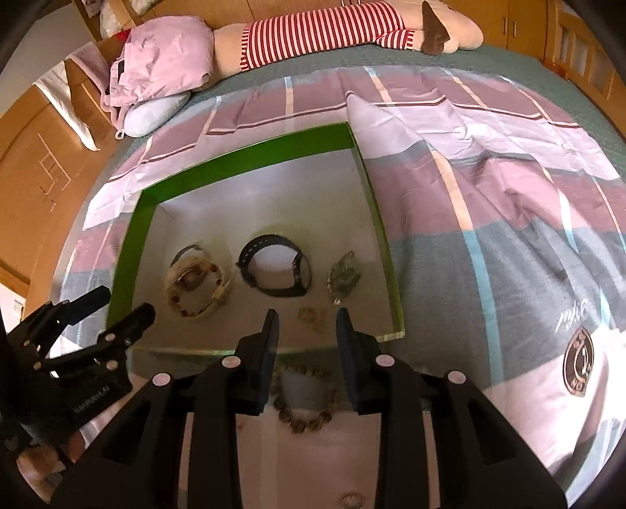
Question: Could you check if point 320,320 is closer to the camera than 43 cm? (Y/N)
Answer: Y

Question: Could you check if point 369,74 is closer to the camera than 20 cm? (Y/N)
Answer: N

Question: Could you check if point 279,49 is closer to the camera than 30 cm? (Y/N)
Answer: N

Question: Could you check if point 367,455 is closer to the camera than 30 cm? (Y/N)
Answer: Y

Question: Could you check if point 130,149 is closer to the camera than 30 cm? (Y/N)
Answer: N

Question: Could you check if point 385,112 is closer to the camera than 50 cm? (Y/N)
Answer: Y

